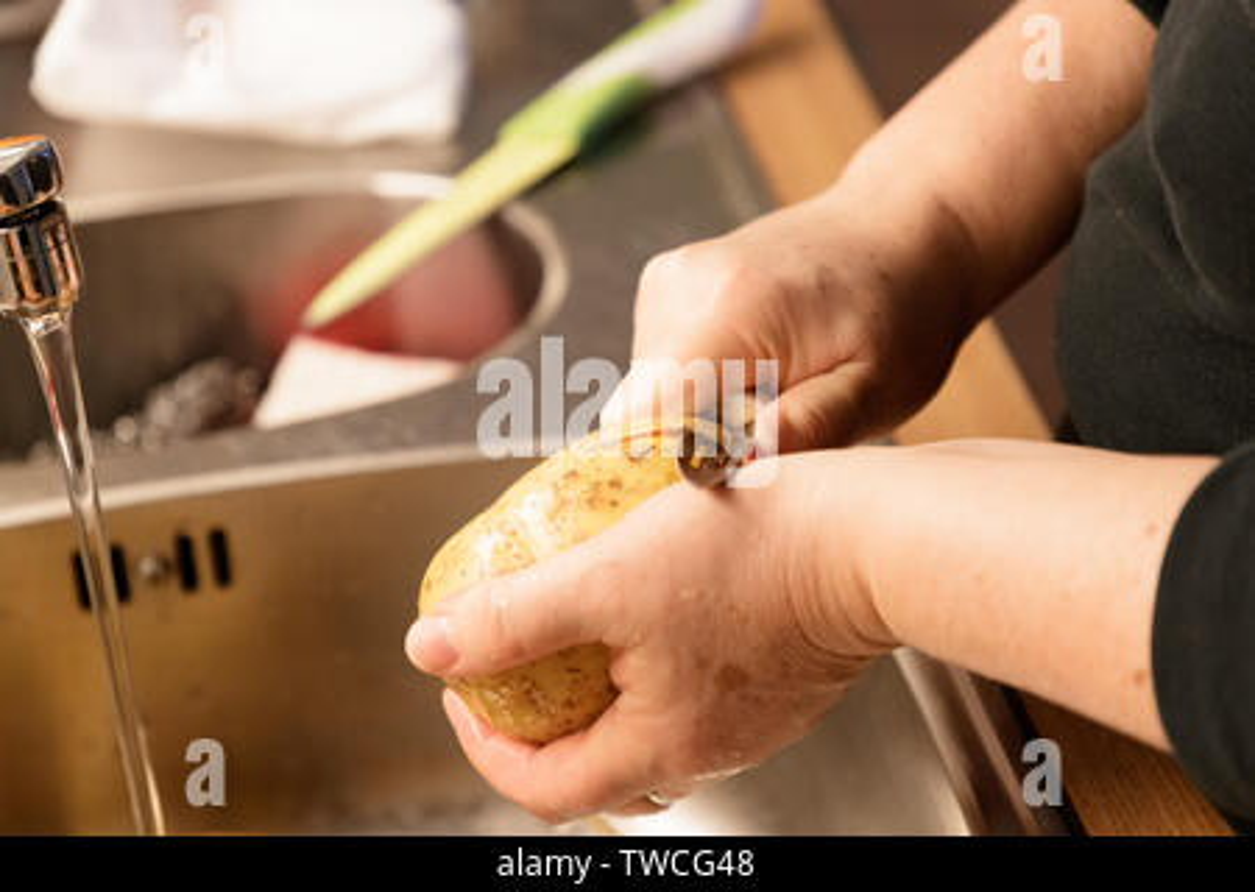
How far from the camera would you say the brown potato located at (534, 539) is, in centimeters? 63.0 cm.
